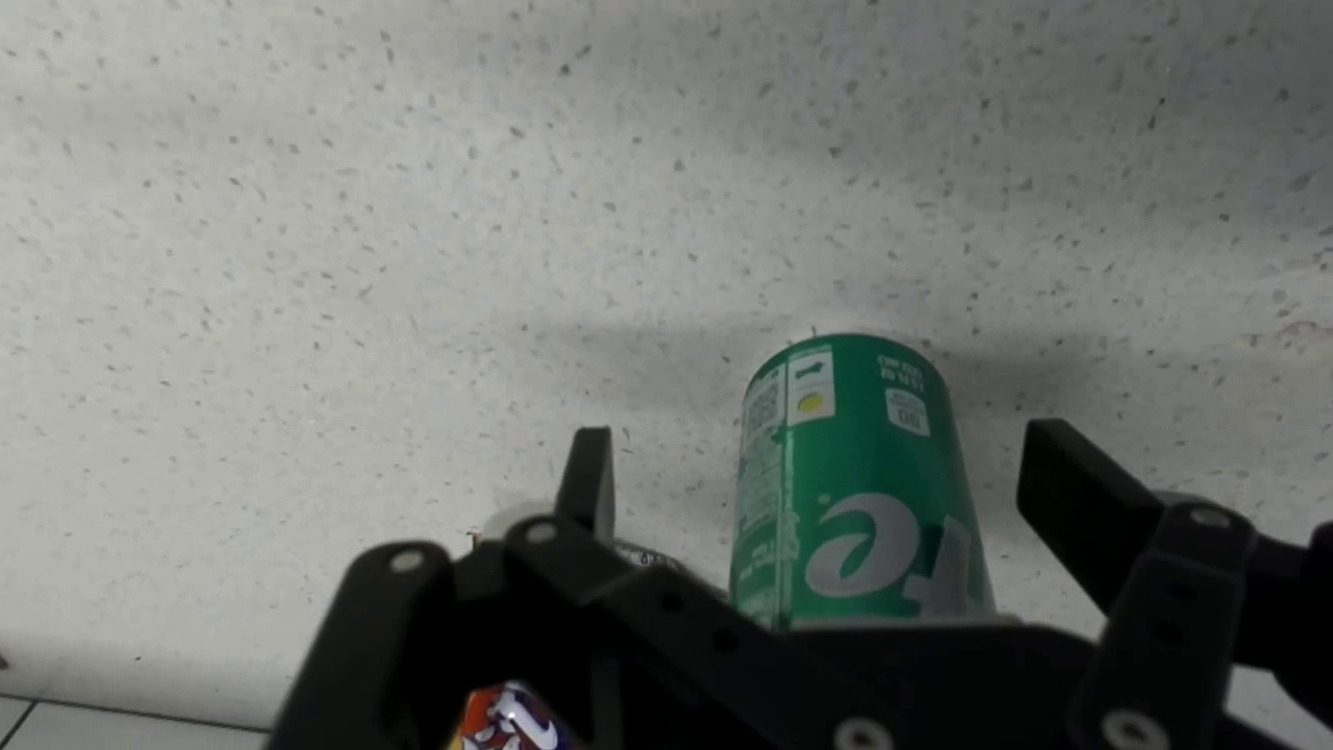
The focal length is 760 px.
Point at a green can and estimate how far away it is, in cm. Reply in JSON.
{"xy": [859, 459], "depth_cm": 17.0}
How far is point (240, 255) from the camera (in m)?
0.214
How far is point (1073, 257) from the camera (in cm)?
18.3
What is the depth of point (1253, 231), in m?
0.173
